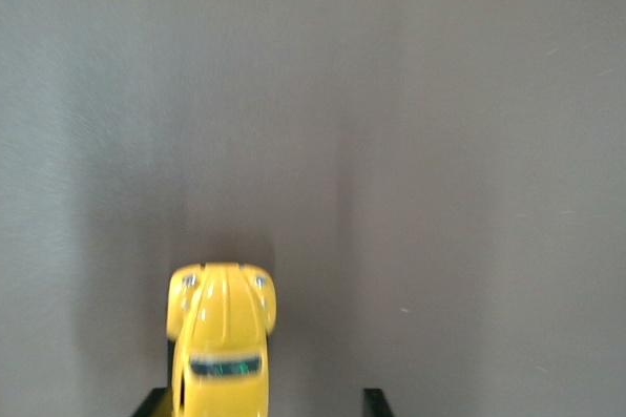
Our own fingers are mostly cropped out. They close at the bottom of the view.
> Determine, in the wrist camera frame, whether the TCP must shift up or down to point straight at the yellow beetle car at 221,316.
Up.
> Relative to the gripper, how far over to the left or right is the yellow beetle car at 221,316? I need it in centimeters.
Left by 1.6 cm.
